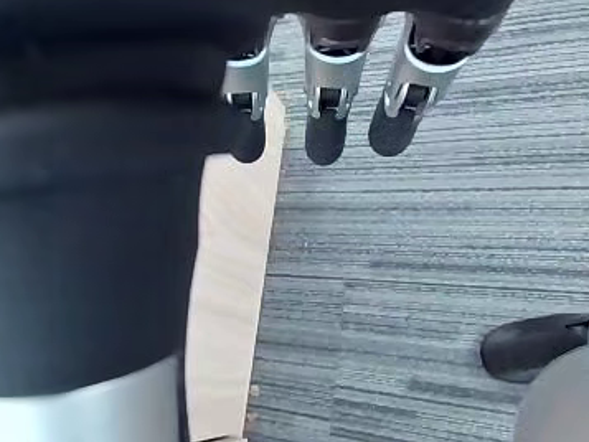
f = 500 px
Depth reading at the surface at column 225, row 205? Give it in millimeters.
610 millimeters.
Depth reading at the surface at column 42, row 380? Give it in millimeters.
46 millimeters.
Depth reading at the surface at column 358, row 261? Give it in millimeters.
662 millimeters.
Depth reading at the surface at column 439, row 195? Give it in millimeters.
652 millimeters.
